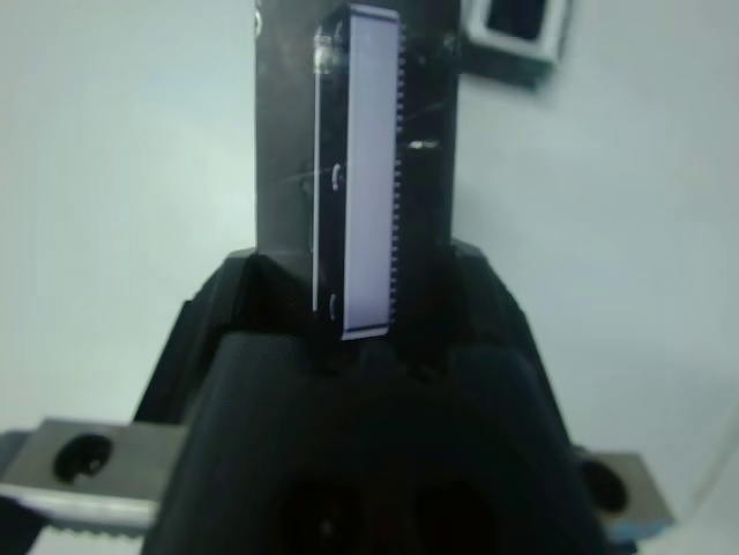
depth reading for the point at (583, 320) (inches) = 7
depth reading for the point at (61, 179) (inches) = 8
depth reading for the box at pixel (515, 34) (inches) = 7
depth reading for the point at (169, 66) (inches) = 8
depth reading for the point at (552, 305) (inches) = 7
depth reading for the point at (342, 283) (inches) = 4
